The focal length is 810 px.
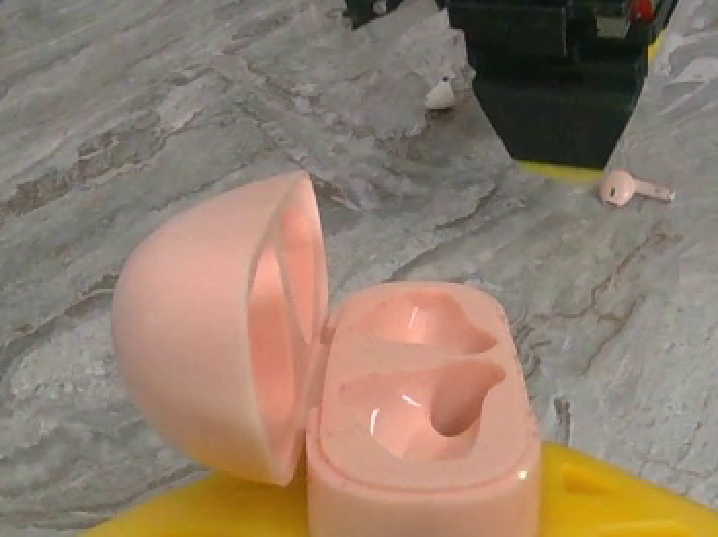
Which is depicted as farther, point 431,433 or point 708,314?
point 708,314

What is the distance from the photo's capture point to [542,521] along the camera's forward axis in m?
0.072

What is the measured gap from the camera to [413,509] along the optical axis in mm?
62

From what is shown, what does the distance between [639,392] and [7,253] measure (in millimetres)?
298

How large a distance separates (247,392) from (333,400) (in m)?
0.010

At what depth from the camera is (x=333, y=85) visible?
0.462 meters

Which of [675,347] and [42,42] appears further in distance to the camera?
[42,42]

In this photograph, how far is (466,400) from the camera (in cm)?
8.1

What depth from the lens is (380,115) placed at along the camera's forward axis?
1.421ft

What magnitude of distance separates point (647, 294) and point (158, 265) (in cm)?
28.2

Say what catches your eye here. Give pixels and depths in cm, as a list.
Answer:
- pink charging case [419,488]: 6.2 cm

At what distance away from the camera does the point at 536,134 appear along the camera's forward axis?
0.971ft

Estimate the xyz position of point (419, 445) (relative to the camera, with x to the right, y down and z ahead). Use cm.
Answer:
(0.6, 1.6, 7.7)

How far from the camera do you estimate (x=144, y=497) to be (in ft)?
0.971

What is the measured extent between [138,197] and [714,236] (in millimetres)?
277

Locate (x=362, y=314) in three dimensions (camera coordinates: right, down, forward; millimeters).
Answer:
(0, 5, 92)

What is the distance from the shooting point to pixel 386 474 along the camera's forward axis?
6.4 centimetres
